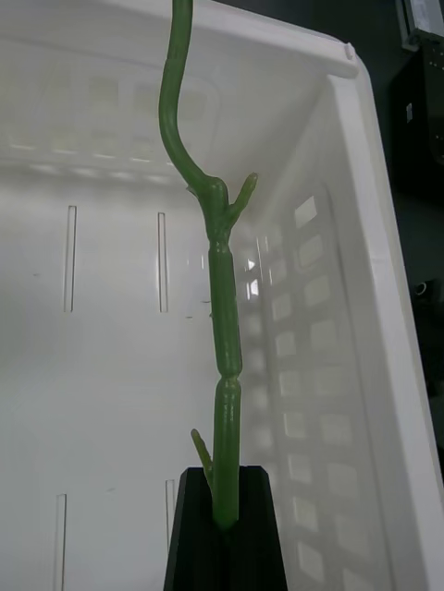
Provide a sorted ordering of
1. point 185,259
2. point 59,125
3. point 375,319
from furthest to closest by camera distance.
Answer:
point 185,259 > point 59,125 > point 375,319

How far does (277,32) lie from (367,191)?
0.094 meters

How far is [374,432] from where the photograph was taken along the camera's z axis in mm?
167

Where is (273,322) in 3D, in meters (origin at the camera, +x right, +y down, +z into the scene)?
(0.038, 0.018, 0.248)

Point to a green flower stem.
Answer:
(225, 369)

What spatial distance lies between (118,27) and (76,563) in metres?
0.273

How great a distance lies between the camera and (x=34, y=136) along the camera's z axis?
0.730 ft

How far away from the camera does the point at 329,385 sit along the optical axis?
196 millimetres

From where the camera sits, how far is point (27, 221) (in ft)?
0.763

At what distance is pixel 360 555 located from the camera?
6.74 inches

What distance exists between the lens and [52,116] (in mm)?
211

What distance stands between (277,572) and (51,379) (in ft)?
0.582

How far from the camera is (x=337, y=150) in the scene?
198mm

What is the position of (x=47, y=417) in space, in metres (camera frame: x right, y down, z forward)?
(-0.097, 0.069, 0.206)

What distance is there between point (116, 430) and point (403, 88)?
6.055 feet

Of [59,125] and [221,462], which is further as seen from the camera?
[59,125]

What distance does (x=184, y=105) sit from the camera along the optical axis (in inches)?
8.31

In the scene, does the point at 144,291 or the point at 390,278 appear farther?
the point at 144,291
